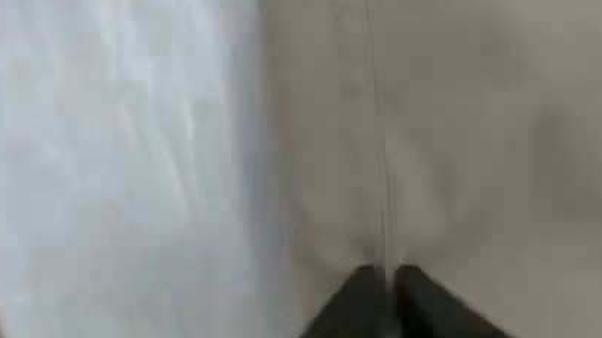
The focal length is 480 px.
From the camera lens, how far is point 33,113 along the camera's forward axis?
0.146 metres

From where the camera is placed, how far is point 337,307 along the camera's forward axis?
0.079 m

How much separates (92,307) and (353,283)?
0.091 metres

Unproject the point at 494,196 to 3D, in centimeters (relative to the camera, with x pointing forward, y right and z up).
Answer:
(13.0, 5.5, -0.8)

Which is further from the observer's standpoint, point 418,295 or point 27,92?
point 27,92

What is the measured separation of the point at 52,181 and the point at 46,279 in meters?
0.029

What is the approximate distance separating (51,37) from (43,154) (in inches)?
1.32

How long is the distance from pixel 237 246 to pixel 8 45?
0.087m

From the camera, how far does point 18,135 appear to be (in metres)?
0.145

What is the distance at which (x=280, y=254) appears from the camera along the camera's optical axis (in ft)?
0.451

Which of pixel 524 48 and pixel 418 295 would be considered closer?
pixel 418 295

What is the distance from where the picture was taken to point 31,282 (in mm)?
143

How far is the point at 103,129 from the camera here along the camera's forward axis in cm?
14.6

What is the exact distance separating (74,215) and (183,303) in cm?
4.1

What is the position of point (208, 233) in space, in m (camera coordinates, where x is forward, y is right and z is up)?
(0.143, -0.027, -0.019)

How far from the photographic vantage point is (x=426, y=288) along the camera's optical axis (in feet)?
0.283

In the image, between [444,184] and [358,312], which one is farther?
[444,184]

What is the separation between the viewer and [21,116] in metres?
0.146

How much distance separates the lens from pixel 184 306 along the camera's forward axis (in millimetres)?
142

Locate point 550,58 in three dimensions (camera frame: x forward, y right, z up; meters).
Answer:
(0.125, 0.067, 0.030)

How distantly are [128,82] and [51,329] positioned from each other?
0.076 metres
